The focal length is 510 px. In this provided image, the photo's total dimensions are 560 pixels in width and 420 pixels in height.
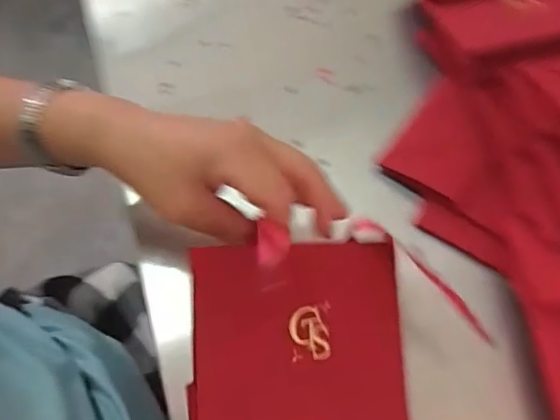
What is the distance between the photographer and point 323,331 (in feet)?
0.991

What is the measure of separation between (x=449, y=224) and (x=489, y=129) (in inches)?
3.05

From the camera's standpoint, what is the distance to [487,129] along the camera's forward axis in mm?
387

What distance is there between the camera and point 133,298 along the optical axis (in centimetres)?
52.7

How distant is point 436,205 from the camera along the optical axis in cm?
39.0

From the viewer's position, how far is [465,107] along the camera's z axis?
0.399 meters

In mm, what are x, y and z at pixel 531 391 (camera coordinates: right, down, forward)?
(172, 124, 359)

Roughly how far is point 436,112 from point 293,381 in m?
0.243

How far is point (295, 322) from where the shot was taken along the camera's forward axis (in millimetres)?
288

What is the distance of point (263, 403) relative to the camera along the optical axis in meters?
0.281

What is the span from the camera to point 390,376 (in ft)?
1.080

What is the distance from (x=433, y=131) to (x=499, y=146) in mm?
51

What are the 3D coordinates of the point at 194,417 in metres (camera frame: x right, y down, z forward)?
(-0.045, 0.109, 0.271)

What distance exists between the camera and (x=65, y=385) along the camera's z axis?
13.63 inches

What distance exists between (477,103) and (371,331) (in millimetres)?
197

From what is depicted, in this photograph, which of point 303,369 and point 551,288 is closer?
point 303,369

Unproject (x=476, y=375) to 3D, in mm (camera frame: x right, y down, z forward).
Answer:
(145, 122, 386)

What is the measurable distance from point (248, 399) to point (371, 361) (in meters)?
0.087

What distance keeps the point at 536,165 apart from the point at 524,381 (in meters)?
0.150

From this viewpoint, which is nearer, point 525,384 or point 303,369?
point 303,369
